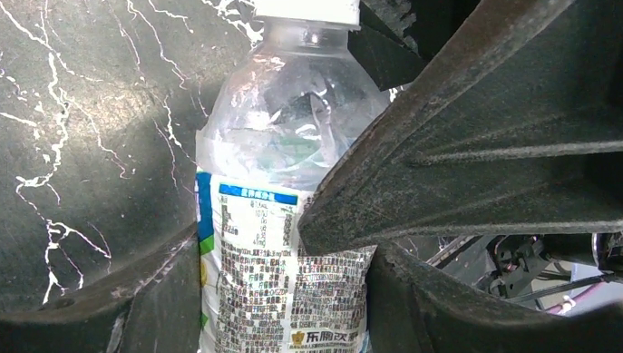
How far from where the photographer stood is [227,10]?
0.28m

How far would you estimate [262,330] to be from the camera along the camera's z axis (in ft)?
0.37

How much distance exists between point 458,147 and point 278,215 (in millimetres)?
47

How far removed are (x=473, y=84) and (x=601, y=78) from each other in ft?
0.11

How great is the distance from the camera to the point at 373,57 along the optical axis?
15.2 cm

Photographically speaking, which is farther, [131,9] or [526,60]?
[131,9]

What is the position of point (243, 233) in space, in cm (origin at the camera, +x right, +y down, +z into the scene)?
(-1.8, 1.5, 10.5)

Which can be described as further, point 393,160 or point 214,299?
point 214,299

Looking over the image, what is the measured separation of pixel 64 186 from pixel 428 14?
214mm

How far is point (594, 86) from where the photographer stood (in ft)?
0.29

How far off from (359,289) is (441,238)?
299mm

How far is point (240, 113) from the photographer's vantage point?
0.10 metres

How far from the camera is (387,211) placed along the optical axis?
0.323 feet

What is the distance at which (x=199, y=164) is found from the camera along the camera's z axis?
108 mm

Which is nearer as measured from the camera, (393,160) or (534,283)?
(393,160)

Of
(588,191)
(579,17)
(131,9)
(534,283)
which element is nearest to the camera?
(579,17)

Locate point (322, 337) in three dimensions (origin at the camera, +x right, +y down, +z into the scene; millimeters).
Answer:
(3, 48, 117)

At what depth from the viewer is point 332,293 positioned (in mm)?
113

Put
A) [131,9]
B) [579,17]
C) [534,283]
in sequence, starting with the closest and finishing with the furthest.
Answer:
1. [579,17]
2. [131,9]
3. [534,283]

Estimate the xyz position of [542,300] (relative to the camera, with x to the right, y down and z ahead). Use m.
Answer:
(0.261, 0.141, 0.453)

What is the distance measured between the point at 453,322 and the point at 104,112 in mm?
237

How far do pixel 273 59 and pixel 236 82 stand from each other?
0.01m

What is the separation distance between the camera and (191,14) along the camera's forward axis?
0.864 feet
